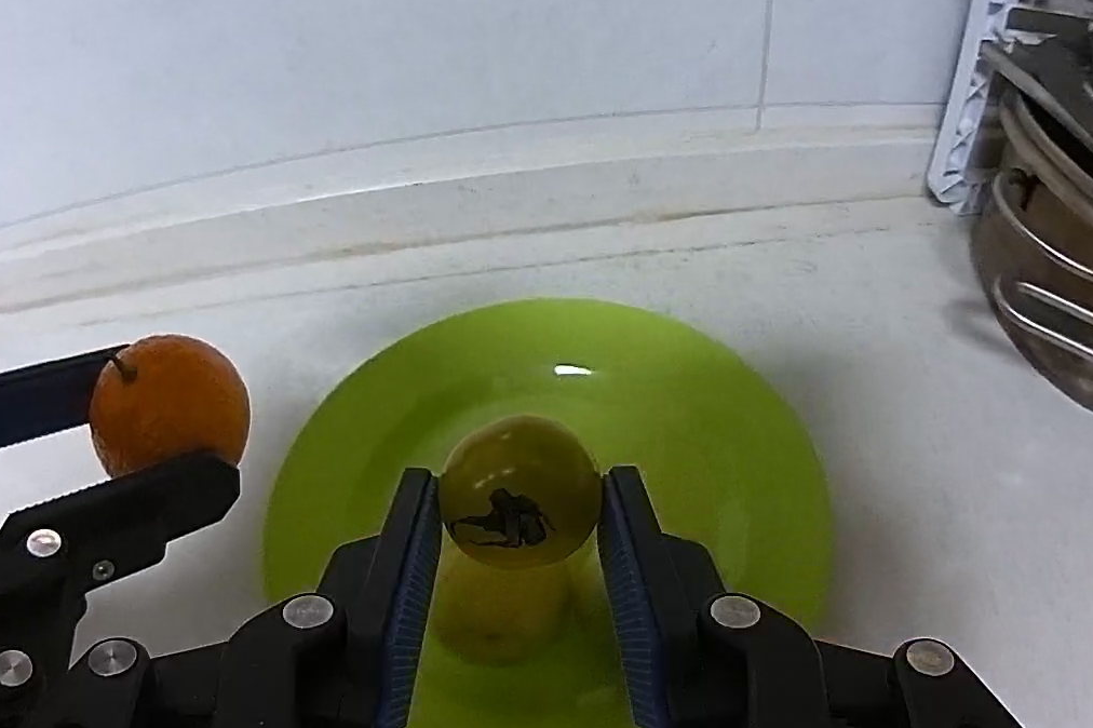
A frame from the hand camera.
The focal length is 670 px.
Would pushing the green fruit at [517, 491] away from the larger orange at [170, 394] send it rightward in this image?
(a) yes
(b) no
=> (a) yes
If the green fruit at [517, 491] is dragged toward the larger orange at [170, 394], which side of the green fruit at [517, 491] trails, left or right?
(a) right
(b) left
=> (a) right
